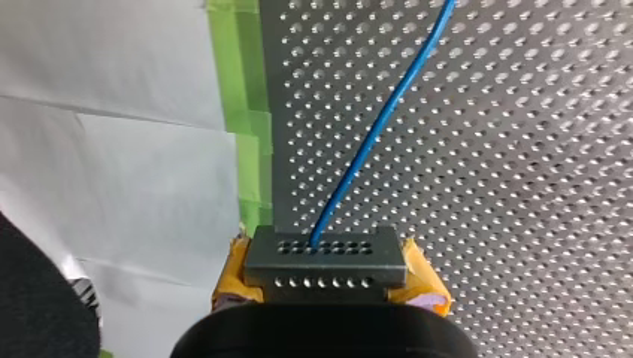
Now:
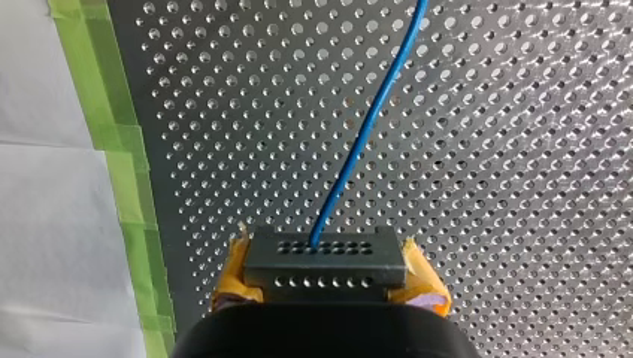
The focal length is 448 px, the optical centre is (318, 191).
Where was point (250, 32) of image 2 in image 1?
[387, 30]
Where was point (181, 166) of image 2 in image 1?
[301, 152]
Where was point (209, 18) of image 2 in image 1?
[351, 15]
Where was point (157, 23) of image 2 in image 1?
[300, 18]
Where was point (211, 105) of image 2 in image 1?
[338, 97]
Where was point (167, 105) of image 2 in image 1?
[298, 95]
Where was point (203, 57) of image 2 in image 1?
[339, 52]
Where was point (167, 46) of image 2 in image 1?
[307, 41]
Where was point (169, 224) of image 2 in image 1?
[282, 204]
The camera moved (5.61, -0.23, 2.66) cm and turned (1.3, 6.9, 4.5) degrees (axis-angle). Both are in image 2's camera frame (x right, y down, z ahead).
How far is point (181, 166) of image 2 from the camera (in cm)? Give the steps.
Same point in image 1: (301, 152)
Lens distortion: small
Corrected for the turn = (301, 152) rotated by (-1.3, -6.9, -4.5) degrees = (244, 165)
Disparity in x = 244 - 181 = 63 px
Pixels from centre = 244 - 318 = -74 px
Depth = (focal length * move right - pixels from centre * move ahead) / disparity = (448 * 5.61 - (-74) * 2.66) / 63 = (2513.28 - (-196.84)) / 63 = 2710.12 / 63 = 43.0 cm
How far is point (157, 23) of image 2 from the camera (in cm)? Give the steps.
Same point in image 1: (300, 18)
Lens distortion: small
Corrected for the turn = (300, 18) rotated by (-1.3, -6.9, -4.5) degrees = (233, 31)
Disparity in x = 233 - 157 = 76 px
Pixels from centre = 233 - 318 = -85 px
Depth = (focal length * move right - pixels from centre * move ahead) / disparity = (448 * 5.61 - (-85) * 2.66) / 76 = (2513.28 - (-226.1)) / 76 = 2739.38 / 76 = 36.0 cm
